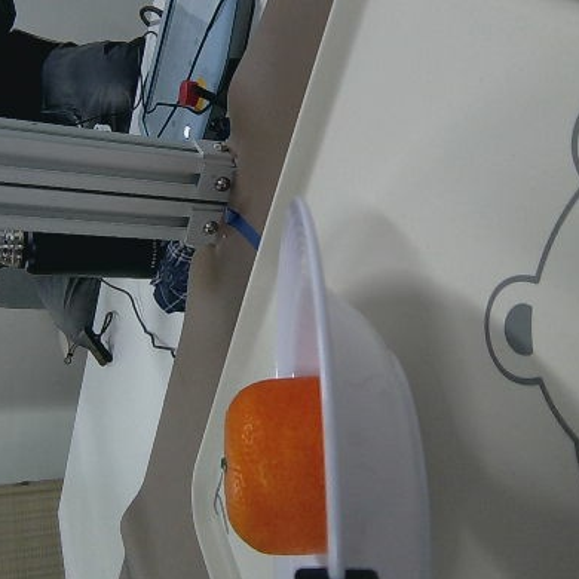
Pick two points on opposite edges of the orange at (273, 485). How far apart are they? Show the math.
Real span ~ 5.5 cm
Edges: (269, 381), (277, 554)
Span in the image = sqrt((277 - 269)**2 + (554 - 381)**2) = 173 px
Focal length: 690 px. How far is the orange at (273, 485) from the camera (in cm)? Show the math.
Depth = focal length * real span / span in the image = 690 * 5.5 / 173 = 21.9 cm
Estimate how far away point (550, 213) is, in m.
0.220
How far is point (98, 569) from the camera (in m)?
1.175
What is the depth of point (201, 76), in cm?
77.4
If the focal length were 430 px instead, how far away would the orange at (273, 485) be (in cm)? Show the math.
Depth = focal length * real span / span in the image = 430 * 5.5 / 173 = 13.7 cm
